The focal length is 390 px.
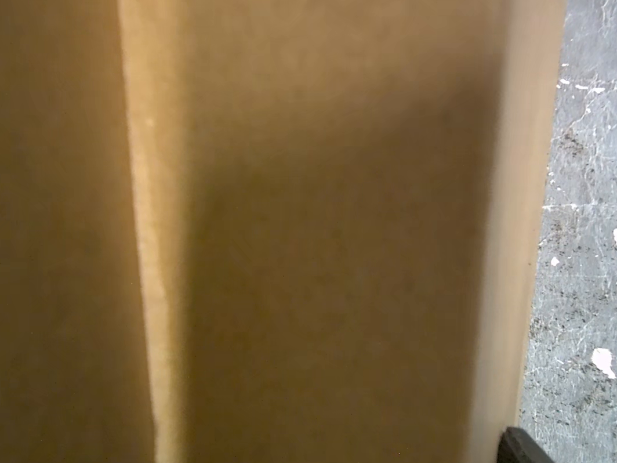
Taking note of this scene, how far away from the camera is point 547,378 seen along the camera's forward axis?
6.76 inches

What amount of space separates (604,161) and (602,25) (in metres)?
0.051

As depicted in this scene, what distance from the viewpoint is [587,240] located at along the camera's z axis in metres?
0.155

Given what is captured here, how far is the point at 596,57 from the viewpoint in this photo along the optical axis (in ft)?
0.476

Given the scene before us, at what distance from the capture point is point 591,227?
15.3 cm

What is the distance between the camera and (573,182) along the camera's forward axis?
0.510 ft

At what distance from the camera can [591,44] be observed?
0.146 metres

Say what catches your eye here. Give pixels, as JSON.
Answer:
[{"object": "box", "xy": [318, 266]}]

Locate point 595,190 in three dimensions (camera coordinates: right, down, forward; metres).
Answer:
(0.122, -0.016, 0.151)

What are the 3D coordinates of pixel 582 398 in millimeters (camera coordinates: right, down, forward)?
(127, 72, 163)

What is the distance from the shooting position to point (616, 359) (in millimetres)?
153

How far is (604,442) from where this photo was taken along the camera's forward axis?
0.522ft
